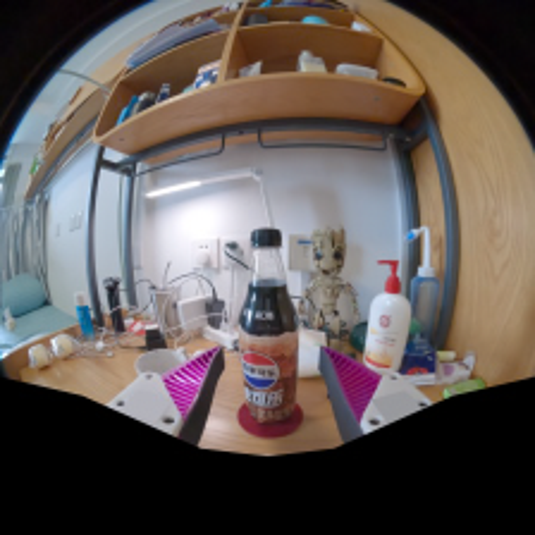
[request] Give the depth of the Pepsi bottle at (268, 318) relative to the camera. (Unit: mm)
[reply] 180 millimetres from the camera.
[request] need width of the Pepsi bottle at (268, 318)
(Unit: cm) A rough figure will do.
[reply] Around 5 centimetres, I'd say.
